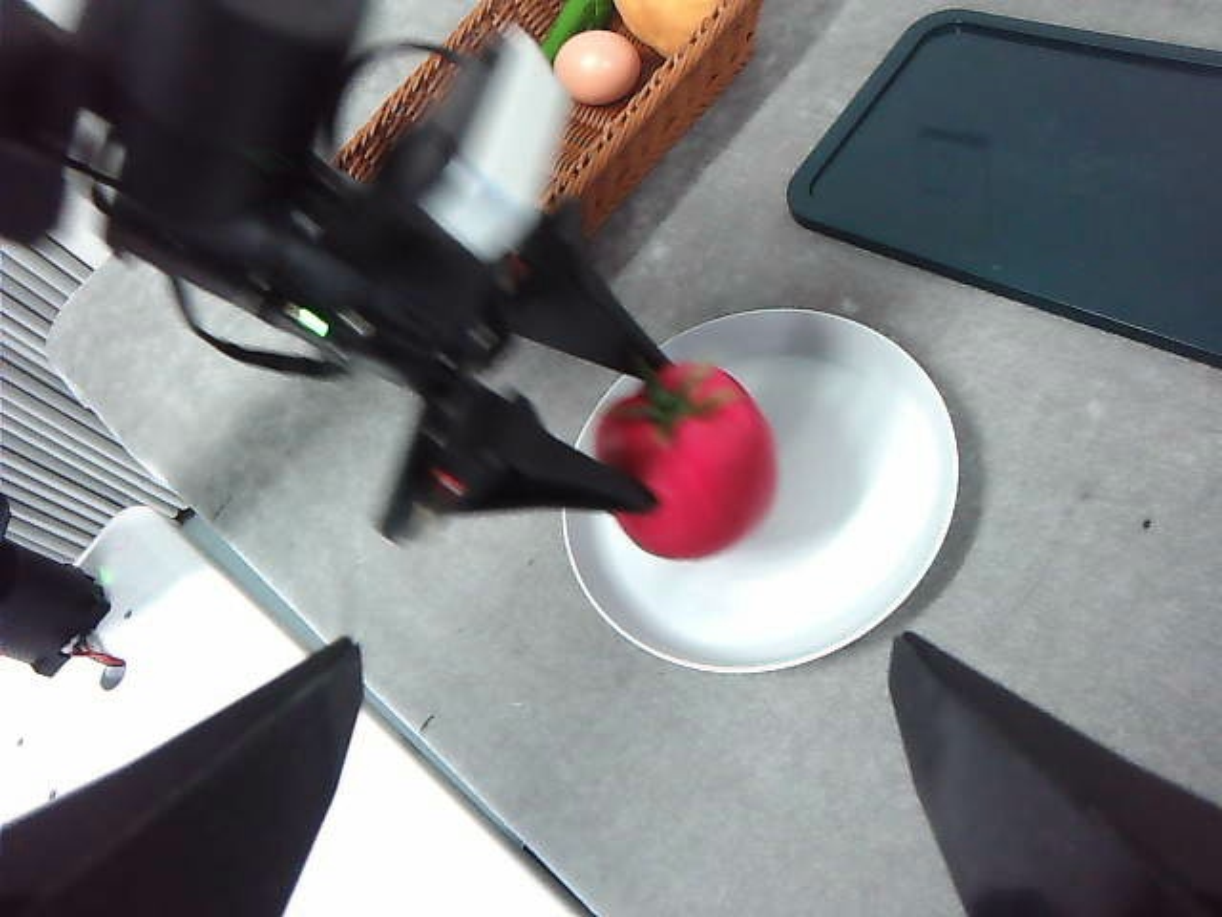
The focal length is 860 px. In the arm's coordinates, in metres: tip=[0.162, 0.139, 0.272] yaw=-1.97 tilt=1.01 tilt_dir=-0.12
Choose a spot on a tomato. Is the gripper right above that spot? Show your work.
Tomato: at (688, 461)
Spot straight below the gripper: (896, 884)
Gap right in the picture ≈ -0.038 m
Gap up in the picture ≈ 0.128 m
Picture right, in the arm's axes = (cos(yaw), sin(yaw)) = (cos(-1.97), sin(-1.97)) = (-0.389, -0.921)
Picture up, in the arm's axes = (-sin(yaw), cos(yaw)) = (0.921, -0.389)
Move = gap right × picture right + gap up × picture up = -0.038 × (-0.389, -0.921) + 0.128 × (0.921, -0.389) = (0.133, -0.015) m
Target = tip + move = (0.162, 0.139) + (0.133, -0.015) = (0.295, 0.124) m
Distance to move = √(0.133² + (-0.015)²) = 0.134 m
Lined up (within 0.02 m)? 0.134 ≥ 0.02, so no
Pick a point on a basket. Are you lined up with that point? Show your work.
Basket: at (638, 115)
Spot straight below the gripper: (896, 884)
Gap right in the picture ≈ -0.067 m
Gap up in the picture ≈ 0.377 m
Picture right, in the arm's axes = (cos(yaw), sin(yaw)) = (cos(-1.97), sin(-1.97)) = (-0.389, -0.921)
Picture up, in the arm's axes = (-sin(yaw), cos(yaw)) = (0.921, -0.389)
Move = gap right × picture right + gap up × picture up = -0.067 × (-0.389, -0.921) + 0.377 × (0.921, -0.389) = (0.373, -0.085) m
Target = tip + move = (0.162, 0.139) + (0.373, -0.085) = (0.535, 0.054) m
Distance to move = √(0.373² + (-0.085)²) = 0.383 m
Lined up (within 0.02 m)? 0.383 ≥ 0.02, so no
